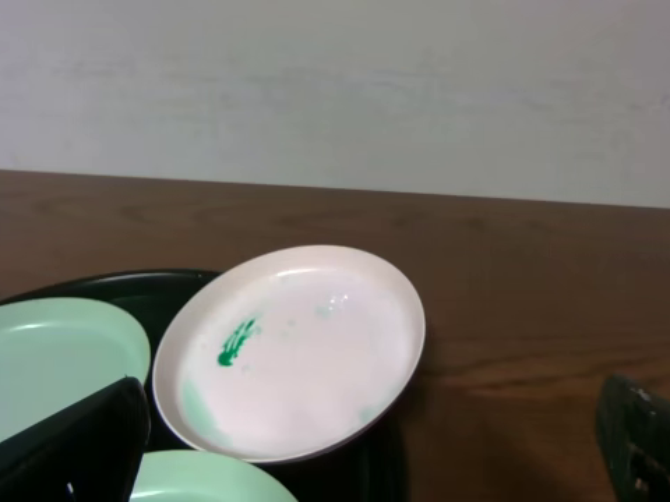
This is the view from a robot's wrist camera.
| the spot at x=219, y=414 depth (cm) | 28.7 |
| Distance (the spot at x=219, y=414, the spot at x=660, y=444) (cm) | 25.9 |
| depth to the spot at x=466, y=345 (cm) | 34.9 |
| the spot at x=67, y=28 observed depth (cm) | 57.4 |
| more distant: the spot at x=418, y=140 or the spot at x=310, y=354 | spot at x=418, y=140 |
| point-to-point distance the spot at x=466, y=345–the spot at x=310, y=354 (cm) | 12.5 |
